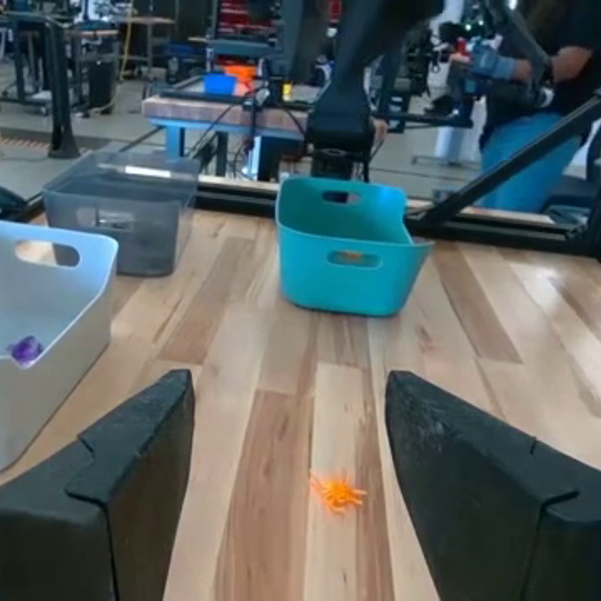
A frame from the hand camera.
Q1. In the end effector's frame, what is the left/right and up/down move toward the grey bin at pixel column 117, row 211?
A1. left: 13.5 centimeters; down: 3.7 centimeters

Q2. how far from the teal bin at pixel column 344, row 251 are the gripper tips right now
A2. 38.5 centimeters

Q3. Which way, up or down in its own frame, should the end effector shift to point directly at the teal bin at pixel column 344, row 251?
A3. down

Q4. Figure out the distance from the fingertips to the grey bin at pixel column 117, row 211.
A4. 44.6 centimeters

